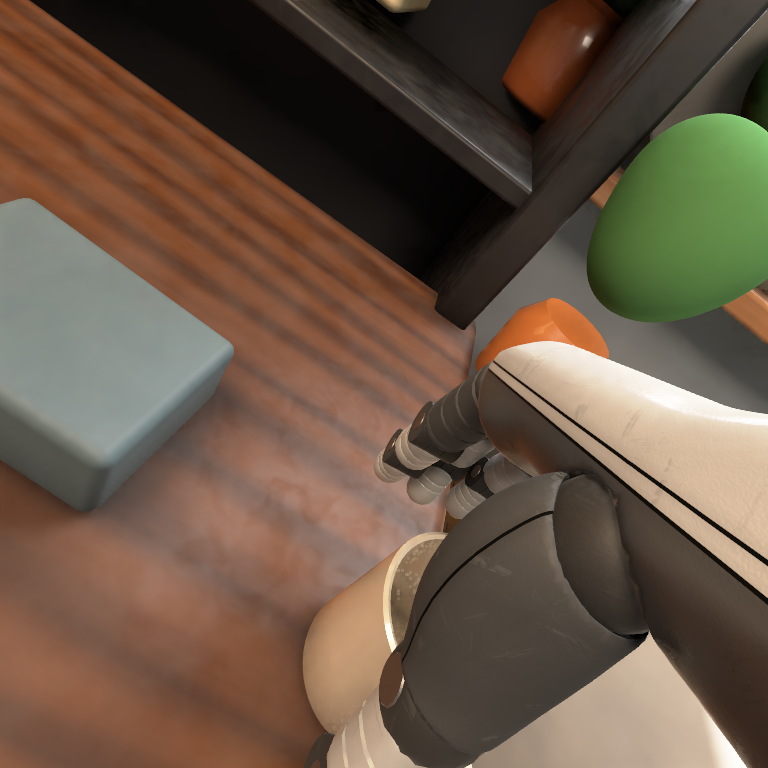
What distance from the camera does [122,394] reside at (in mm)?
254

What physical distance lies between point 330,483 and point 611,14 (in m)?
0.672

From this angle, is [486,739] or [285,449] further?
[285,449]

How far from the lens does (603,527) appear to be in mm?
91

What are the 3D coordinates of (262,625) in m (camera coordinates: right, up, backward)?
(-0.070, -0.139, -0.280)

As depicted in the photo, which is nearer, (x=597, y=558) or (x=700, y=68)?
(x=597, y=558)

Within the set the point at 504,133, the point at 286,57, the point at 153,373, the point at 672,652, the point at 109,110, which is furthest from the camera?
the point at 286,57

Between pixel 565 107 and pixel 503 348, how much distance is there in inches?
13.43

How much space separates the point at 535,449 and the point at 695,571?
53 millimetres

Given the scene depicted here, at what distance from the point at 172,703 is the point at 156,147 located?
0.502 meters

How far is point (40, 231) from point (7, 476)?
0.468ft

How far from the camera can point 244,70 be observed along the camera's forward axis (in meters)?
0.768

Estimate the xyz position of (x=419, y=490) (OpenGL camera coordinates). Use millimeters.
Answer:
(20, -61, -277)

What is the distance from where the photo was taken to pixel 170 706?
0.772 ft

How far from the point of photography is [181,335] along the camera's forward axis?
0.977 ft

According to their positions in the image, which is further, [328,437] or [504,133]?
[504,133]

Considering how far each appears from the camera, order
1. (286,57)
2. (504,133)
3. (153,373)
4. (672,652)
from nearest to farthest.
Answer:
1. (672,652)
2. (153,373)
3. (504,133)
4. (286,57)

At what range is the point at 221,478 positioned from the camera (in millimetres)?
321

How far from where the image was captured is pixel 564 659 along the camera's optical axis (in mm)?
95

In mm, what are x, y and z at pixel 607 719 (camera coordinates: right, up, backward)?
(190, -285, -413)

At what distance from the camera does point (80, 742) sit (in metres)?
0.211

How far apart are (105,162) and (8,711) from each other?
0.432 meters

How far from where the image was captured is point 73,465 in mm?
234
